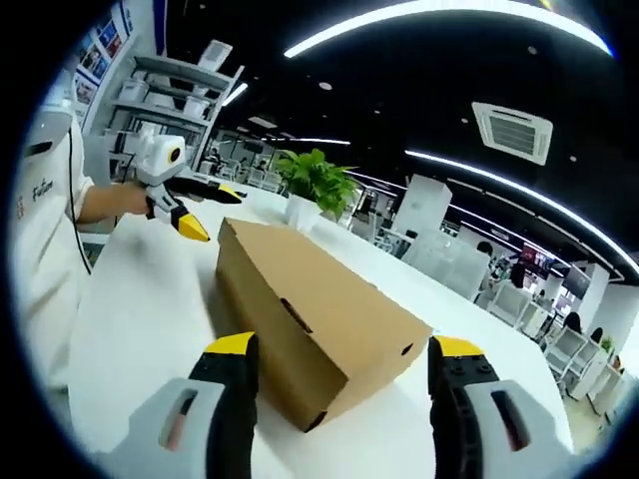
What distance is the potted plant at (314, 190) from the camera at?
78.3 centimeters.

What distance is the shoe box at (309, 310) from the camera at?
15.8 centimeters.

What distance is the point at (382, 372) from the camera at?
14.8 centimeters.

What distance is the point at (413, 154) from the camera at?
393.4 centimeters.

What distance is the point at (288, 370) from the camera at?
14.4 centimeters.

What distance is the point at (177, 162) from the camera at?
23.6 centimeters.

